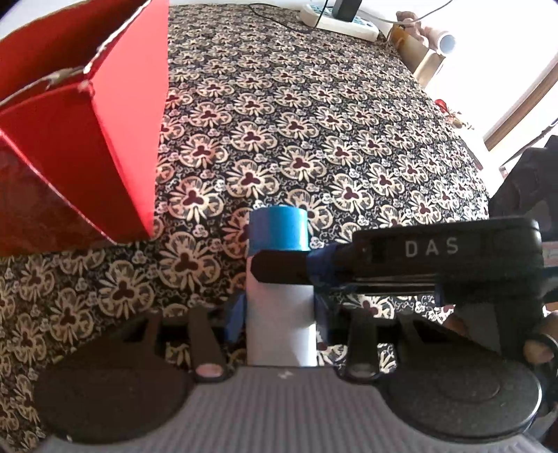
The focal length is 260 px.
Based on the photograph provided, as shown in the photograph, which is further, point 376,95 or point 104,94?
point 376,95

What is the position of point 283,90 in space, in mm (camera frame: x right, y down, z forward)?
(-6, -162, 268)

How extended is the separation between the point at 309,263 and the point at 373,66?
1.338 feet

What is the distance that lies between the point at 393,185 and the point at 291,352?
0.634 feet

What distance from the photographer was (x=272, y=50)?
1.026 ft

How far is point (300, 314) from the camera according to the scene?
4.93 inches

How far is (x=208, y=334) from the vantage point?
7.9cm

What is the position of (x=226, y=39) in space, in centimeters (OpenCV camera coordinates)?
(-9.5, -29.4, 30.9)

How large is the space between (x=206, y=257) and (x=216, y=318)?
0.078m

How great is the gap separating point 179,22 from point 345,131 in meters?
0.372

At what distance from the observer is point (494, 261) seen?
69 mm

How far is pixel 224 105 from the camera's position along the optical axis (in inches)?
9.34

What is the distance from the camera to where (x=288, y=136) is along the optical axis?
0.774 feet

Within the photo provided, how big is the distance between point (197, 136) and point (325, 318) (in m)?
0.189

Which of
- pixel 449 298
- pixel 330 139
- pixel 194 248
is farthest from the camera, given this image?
pixel 330 139

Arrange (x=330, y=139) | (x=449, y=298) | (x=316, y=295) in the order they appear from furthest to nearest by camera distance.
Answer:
(x=330, y=139)
(x=316, y=295)
(x=449, y=298)

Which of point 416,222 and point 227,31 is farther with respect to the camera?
point 227,31

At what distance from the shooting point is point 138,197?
13.1cm

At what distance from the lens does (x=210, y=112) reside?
229mm

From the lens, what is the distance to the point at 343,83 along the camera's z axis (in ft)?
1.018

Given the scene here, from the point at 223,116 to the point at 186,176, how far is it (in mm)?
80

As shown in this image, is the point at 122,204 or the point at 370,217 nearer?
the point at 122,204

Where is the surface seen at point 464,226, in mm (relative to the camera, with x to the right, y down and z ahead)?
(61, -2, 75)
